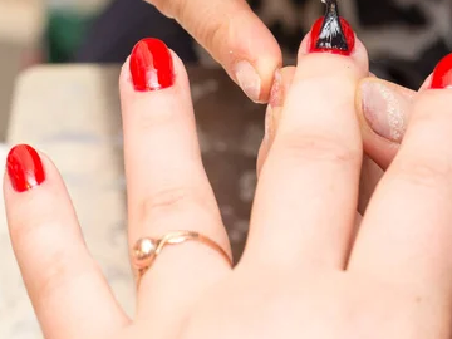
distance camera to the gold ring at column 158, row 245: 27.5 cm.
